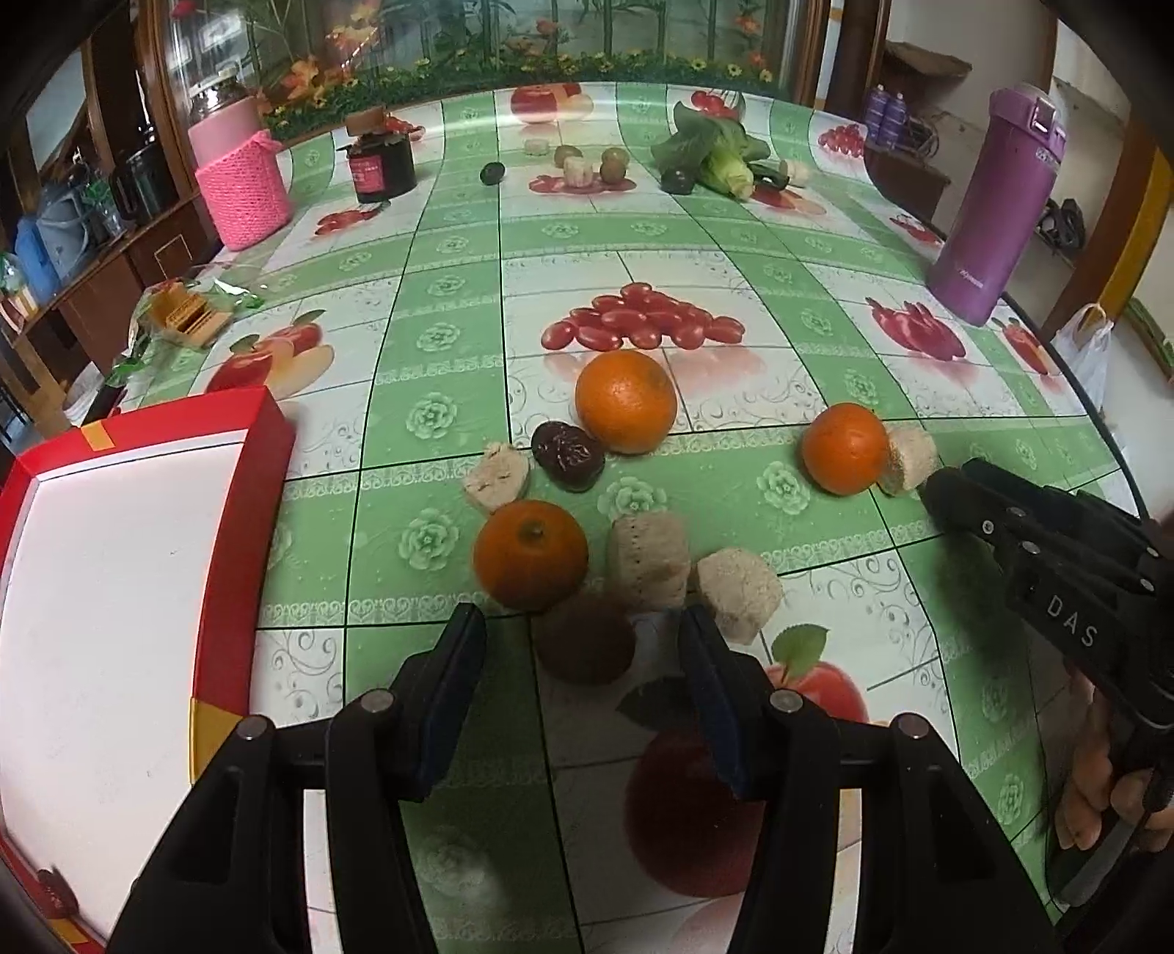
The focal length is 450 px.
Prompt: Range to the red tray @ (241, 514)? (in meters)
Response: 0.116

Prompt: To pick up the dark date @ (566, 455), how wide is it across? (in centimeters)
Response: 1.8

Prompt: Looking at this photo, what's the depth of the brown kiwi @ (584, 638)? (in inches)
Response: 4.2

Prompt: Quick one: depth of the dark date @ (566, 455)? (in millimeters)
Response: 140

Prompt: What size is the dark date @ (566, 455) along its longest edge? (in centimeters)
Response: 2.6

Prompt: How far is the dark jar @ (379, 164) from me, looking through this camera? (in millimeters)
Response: 271

